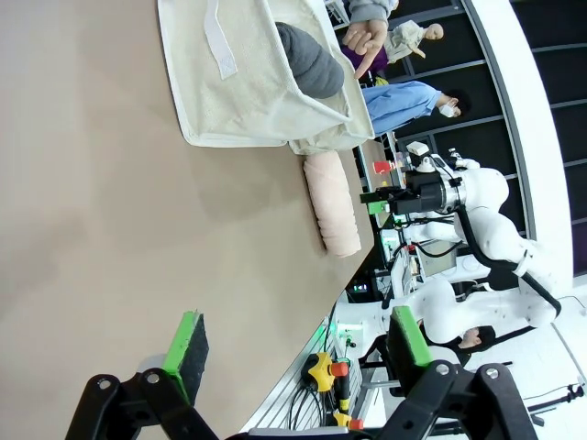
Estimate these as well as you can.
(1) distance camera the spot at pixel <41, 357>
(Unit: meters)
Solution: 0.162 metres
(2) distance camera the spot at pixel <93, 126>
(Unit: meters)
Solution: 0.237 metres
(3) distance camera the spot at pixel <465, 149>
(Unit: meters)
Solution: 3.879 metres
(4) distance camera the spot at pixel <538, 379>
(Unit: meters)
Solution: 2.146 metres
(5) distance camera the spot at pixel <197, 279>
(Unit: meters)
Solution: 0.327 metres
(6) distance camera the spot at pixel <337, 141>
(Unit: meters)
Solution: 0.644 metres
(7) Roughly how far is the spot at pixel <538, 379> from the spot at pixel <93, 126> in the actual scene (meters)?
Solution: 3.365 metres
